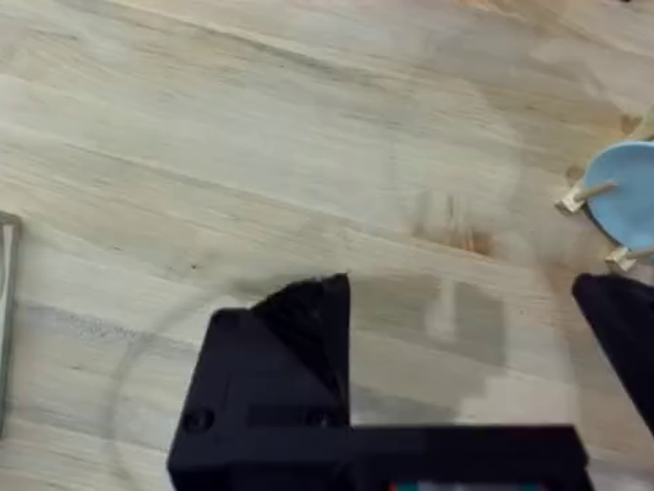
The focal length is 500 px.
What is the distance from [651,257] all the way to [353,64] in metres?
0.311

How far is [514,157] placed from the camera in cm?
44.9

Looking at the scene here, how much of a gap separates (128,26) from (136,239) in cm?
19.6

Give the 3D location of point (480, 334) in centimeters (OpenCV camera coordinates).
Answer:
(13.5, 7.8, 42.8)

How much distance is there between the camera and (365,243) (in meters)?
0.438

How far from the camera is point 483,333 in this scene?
0.428m

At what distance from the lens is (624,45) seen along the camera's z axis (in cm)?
46.4

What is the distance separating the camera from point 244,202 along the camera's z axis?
44.3 centimetres

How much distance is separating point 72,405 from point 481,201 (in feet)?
1.282

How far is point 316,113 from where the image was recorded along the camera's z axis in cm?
45.3

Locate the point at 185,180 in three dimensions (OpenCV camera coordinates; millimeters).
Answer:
(-124, -57, 445)

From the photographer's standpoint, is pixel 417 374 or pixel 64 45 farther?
pixel 64 45

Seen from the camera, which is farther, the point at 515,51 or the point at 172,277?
the point at 515,51

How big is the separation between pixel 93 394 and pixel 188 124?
0.244m

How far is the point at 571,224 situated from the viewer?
1.447ft

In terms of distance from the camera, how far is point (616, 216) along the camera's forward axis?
41.4cm

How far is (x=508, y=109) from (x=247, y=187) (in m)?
0.251

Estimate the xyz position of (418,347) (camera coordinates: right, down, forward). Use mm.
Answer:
(80, 88, 426)

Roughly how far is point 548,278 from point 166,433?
1.161ft

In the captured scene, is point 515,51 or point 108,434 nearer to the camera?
point 108,434

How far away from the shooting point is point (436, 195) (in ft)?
1.457
